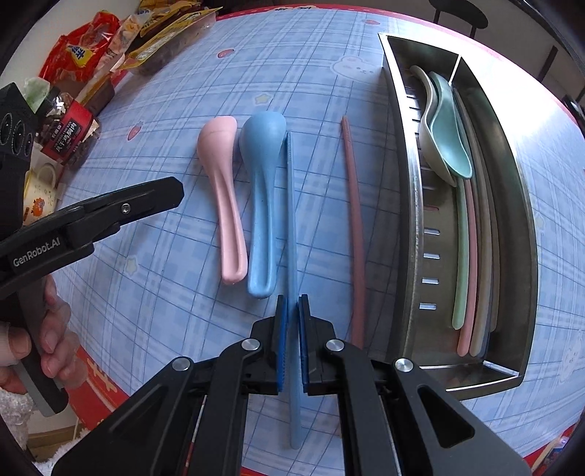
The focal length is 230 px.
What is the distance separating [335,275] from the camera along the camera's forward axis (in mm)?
131

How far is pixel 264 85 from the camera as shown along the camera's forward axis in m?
0.181

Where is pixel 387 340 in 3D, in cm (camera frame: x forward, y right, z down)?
(11.7, 5.7, 5.8)

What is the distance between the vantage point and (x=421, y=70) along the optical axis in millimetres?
135

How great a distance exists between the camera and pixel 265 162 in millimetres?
143

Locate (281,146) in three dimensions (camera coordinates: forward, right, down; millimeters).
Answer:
(157, -7, -73)

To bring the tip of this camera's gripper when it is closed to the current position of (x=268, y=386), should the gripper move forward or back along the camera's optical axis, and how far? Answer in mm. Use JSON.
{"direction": "back", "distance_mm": 63}

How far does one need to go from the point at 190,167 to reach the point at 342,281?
151 millimetres

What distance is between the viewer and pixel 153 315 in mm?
146

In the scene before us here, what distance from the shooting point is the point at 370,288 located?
126 mm

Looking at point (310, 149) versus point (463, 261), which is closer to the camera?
point (463, 261)

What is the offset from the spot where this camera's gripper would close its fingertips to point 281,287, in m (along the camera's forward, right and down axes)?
(0.006, -0.007, -0.010)

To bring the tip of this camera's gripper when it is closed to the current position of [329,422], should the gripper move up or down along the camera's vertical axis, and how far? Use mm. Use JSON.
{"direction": "down", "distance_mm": 78}

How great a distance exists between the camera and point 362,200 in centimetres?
13.9

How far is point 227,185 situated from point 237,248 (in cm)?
4.7

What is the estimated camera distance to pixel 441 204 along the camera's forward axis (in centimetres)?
12.7

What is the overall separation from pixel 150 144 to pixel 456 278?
11.84 inches

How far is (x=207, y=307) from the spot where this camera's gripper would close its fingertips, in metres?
0.059

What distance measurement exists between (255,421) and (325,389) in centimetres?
9.3

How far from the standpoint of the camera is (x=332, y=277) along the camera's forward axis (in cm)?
13.1

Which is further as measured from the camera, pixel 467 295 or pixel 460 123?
pixel 460 123

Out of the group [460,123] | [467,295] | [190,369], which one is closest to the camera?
[190,369]

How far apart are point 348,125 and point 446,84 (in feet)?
0.373

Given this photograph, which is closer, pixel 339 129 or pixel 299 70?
pixel 339 129

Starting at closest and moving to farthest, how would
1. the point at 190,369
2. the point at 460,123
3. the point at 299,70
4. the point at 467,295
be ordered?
the point at 190,369, the point at 467,295, the point at 460,123, the point at 299,70

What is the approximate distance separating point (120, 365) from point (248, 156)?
0.217 meters

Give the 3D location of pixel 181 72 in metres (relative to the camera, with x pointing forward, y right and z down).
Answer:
(0.224, -0.158, -0.247)
